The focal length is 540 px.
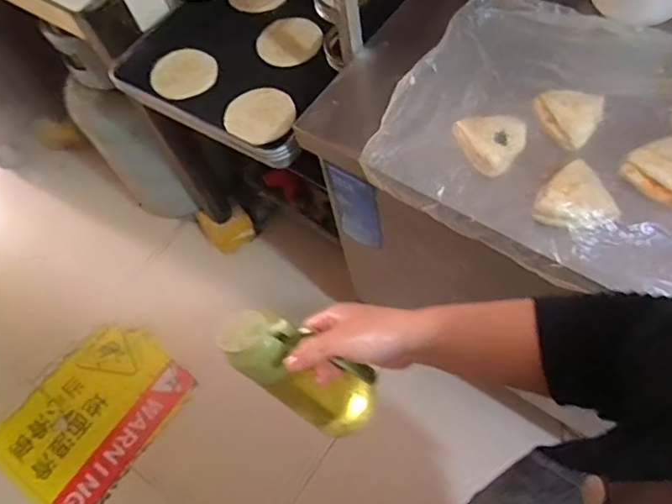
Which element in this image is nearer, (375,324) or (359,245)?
(375,324)

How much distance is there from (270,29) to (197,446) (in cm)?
104.3

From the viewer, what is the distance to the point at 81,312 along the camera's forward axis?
5.623ft

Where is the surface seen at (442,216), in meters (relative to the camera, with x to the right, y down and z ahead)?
(0.143, -0.048, 0.722)

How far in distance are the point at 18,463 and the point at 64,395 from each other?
0.634ft

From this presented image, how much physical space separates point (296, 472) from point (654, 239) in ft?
3.587

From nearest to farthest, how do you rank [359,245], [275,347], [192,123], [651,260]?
[275,347], [651,260], [192,123], [359,245]

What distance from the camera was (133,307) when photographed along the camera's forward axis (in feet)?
5.510

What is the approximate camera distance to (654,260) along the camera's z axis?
1.988ft

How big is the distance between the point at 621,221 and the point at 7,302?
1.783 meters

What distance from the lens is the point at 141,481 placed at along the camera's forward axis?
1445 mm

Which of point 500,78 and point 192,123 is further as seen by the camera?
point 192,123

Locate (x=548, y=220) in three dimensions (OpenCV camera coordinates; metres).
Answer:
(0.261, -0.039, 0.648)

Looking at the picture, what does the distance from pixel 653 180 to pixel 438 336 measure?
40.7 centimetres

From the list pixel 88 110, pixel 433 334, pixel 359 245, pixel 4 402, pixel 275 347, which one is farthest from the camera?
pixel 4 402

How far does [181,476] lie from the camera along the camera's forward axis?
143.9 centimetres

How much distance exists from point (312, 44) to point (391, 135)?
38.0 cm

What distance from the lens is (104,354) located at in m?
1.628

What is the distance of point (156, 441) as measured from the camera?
148.2 centimetres

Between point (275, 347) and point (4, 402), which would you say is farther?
point (4, 402)

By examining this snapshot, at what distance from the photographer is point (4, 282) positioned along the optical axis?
179.7cm

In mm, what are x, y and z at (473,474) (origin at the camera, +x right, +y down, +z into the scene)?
(330, 533, 1285)

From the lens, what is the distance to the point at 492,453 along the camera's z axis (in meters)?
1.261
